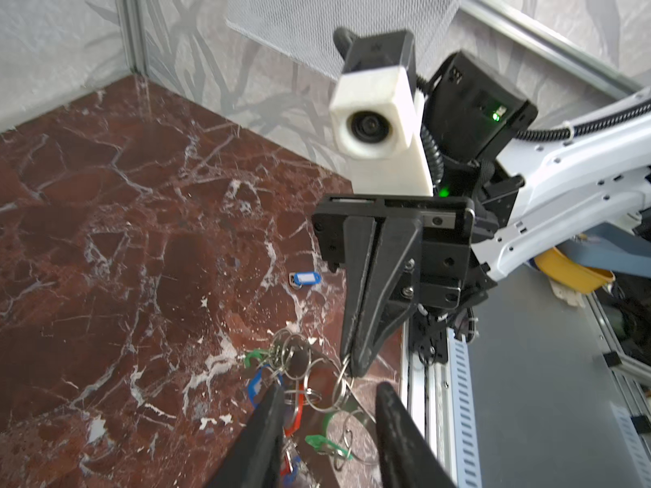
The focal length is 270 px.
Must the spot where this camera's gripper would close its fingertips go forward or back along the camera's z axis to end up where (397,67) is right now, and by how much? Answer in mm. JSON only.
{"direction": "forward", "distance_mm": 18}

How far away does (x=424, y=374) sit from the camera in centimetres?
44.0

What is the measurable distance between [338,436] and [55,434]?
293 millimetres

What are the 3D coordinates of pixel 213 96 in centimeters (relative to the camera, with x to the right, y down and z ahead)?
(-27.8, -34.4, 68.7)

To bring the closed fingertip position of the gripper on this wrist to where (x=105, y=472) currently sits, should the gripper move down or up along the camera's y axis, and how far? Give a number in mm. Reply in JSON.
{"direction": "down", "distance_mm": 154}

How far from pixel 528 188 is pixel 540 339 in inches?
18.90

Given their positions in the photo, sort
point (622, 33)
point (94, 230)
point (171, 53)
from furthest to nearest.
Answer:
point (171, 53), point (622, 33), point (94, 230)

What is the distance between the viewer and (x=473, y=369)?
474mm

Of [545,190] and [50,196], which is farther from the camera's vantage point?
[50,196]

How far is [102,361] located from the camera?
12.35 inches

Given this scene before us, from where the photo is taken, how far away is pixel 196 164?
1.745 feet

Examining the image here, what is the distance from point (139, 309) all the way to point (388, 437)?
38.2 centimetres

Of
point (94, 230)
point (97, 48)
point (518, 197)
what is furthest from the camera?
point (97, 48)

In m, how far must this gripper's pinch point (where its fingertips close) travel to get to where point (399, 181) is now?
0.12

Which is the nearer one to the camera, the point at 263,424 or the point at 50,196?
the point at 263,424

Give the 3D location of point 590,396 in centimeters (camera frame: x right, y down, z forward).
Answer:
(52.2, 28.1, 53.0)

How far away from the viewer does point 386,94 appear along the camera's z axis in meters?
0.11

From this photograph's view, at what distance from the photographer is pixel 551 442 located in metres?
0.44

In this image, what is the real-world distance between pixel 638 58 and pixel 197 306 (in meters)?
0.81

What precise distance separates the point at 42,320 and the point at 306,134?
1.894 ft

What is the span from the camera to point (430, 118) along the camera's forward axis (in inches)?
8.13

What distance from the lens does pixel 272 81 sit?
63.3cm

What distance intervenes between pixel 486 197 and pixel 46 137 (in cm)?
65.1

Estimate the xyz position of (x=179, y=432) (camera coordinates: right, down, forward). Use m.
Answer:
(-0.158, 0.191, 0.301)

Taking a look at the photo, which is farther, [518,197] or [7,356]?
[7,356]

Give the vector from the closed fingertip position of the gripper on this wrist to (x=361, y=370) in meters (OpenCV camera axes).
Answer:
(0.016, 0.005, 0.035)

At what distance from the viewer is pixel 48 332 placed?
31.2cm
